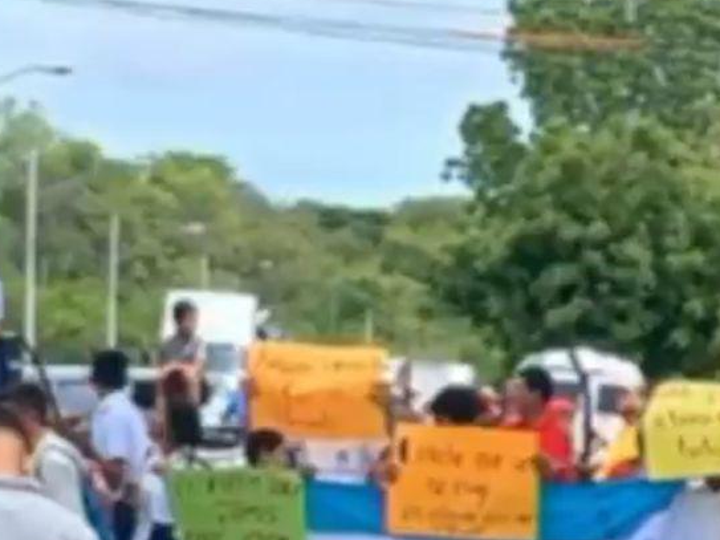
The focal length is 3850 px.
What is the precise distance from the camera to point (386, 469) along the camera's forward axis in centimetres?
1881

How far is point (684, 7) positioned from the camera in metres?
73.3

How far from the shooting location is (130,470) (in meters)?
20.0

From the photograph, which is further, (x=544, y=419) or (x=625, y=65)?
(x=625, y=65)

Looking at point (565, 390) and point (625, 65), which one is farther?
point (625, 65)

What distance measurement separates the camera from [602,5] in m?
73.6

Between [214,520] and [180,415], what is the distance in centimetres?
172

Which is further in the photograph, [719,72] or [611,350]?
[719,72]

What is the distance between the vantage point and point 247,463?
1928 cm

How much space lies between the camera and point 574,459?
21.0m

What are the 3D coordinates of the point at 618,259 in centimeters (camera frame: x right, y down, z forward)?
(362, -15, 5391)

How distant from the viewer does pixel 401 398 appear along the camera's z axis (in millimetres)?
21764

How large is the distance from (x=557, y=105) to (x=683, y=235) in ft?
55.3

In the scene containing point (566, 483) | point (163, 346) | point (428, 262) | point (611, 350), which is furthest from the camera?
point (428, 262)

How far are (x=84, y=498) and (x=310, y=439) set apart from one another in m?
4.76

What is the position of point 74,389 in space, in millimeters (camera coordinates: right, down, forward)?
(-2071, 867, 27963)

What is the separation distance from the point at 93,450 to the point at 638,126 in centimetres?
3870

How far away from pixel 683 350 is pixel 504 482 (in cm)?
3709

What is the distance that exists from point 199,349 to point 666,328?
3138 cm

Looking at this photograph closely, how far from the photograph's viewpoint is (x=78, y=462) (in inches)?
638

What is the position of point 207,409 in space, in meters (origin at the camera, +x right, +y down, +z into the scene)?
(-1.19, 1.09, 30.09)

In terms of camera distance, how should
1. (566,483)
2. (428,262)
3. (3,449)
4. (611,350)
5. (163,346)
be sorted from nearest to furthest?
1. (3,449)
2. (566,483)
3. (163,346)
4. (611,350)
5. (428,262)

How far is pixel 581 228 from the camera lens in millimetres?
53695
